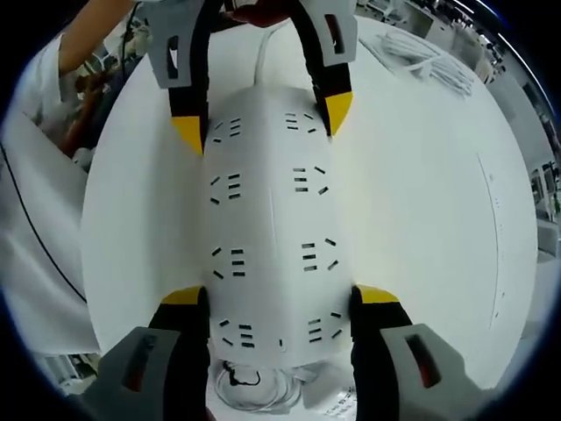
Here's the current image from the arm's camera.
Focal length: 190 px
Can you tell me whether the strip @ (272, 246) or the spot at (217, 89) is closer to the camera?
Going with the strip @ (272, 246).
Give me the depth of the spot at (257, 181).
It's roughly 10.6 centimetres from the lens.
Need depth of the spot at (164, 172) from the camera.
Roughly 14.2 centimetres.
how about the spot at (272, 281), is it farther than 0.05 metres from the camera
Yes.
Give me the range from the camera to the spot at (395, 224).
Close to 12.8 centimetres.
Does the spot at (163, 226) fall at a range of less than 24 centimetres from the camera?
Yes.
